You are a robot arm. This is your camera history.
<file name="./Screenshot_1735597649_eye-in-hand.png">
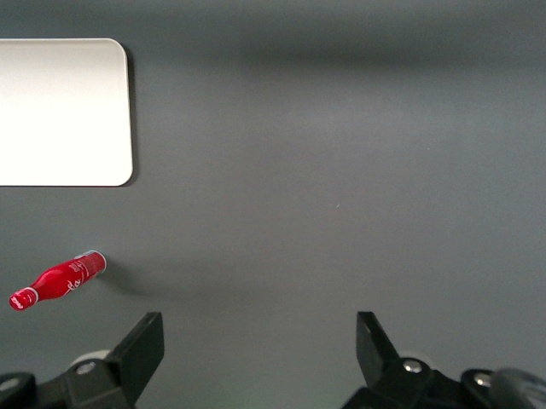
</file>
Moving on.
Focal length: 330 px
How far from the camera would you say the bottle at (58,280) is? 53.2 cm
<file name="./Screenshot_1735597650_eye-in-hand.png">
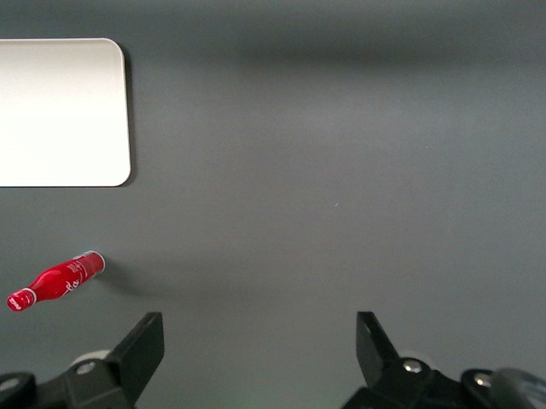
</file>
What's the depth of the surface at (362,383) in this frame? 67.2 cm
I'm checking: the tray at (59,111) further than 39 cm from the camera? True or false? true
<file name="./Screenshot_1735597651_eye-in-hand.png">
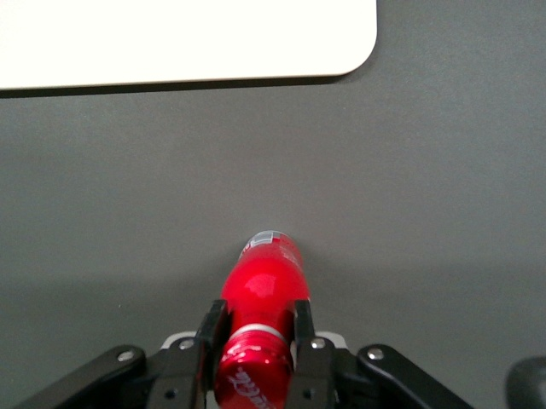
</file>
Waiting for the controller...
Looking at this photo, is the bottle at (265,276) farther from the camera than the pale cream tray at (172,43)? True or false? false
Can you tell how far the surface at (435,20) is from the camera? 28.0 cm
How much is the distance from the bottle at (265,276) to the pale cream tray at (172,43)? 22.1 cm
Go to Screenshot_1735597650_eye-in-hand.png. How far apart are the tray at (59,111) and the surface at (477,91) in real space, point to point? 77.3 cm
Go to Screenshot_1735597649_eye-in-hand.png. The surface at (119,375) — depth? 10.6 cm
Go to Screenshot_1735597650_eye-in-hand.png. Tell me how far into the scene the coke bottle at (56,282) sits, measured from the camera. 52.9 cm
